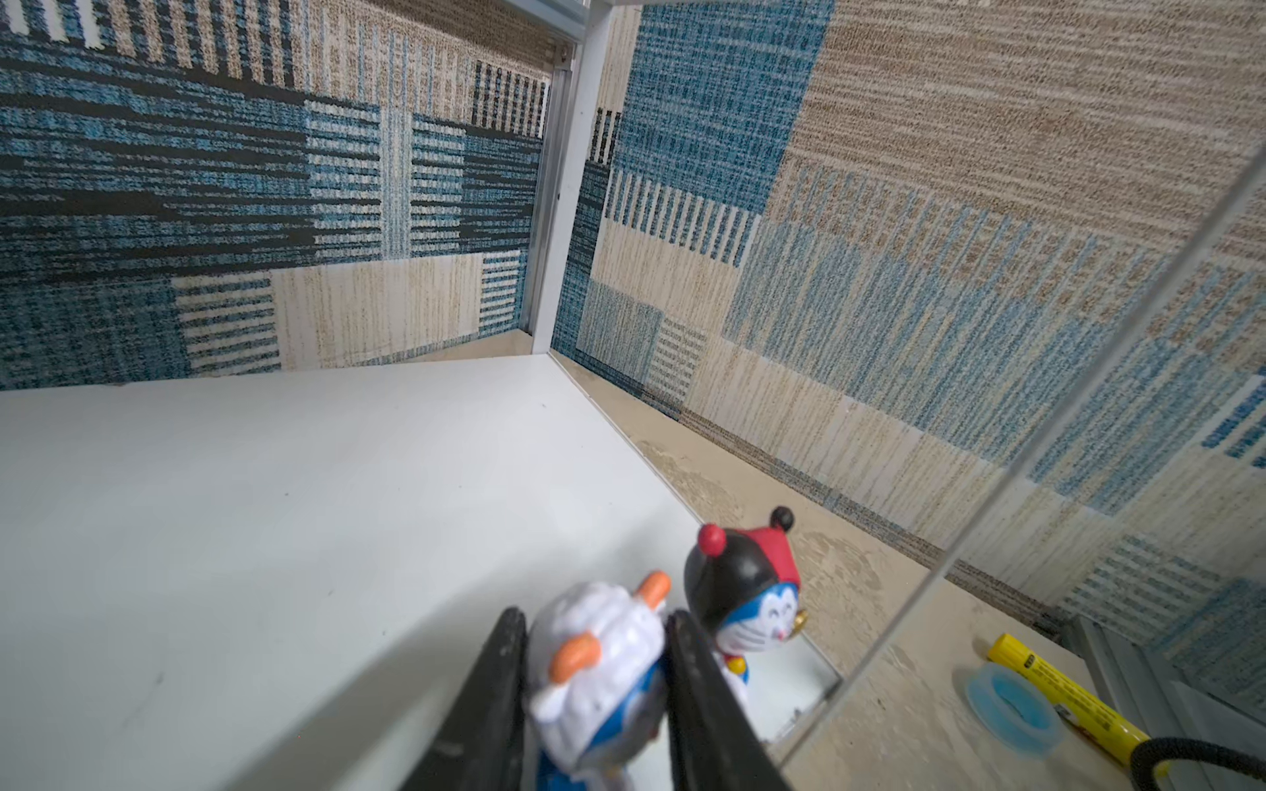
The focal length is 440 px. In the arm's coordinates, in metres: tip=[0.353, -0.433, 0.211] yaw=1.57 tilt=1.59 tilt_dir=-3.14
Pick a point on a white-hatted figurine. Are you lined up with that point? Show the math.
White-hatted figurine: at (595, 657)
Going straight down, the gripper lands at: (604, 637)
Error right in the picture ≈ -0.004 m
Error up in the picture ≈ -0.013 m
Picture right, in the arm's axes = (cos(yaw), sin(yaw)) = (cos(1.57), sin(1.57)) = (0.001, 1.000)
Picture up, in the arm's axes = (-sin(yaw), cos(yaw)) = (-1.000, 0.001)
Move = error right × picture right + error up × picture up = -0.004 × (0.001, 1.000) + (-0.013) × (-1.000, 0.001) = (0.013, -0.004) m
New position = tip + move = (0.353, -0.433) + (0.013, -0.004) = (0.366, -0.437) m
Length of the move = √(0.013² + (-0.004)²) = 0.014 m
Lined up (within 0.02 m)? 0.014 < 0.02, so yes
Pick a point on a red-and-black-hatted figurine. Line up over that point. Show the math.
Red-and-black-hatted figurine: at (743, 588)
Going straight down, the gripper lands at: (604, 637)
Error right in the picture ≈ 0.031 m
Error up in the picture ≈ 0.010 m
Picture right, in the arm's axes = (cos(yaw), sin(yaw)) = (cos(1.57), sin(1.57)) = (0.001, 1.000)
Picture up, in the arm's axes = (-sin(yaw), cos(yaw)) = (-1.000, 0.001)
Move = error right × picture right + error up × picture up = 0.031 × (0.001, 1.000) + 0.010 × (-1.000, 0.001) = (-0.010, 0.031) m
New position = tip + move = (0.353, -0.433) + (-0.010, 0.031) = (0.343, -0.402) m
Length of the move = √((-0.010)² + 0.031²) = 0.033 m
Already lined up (within 0.02 m)? 0.033 ≥ 0.02, so no
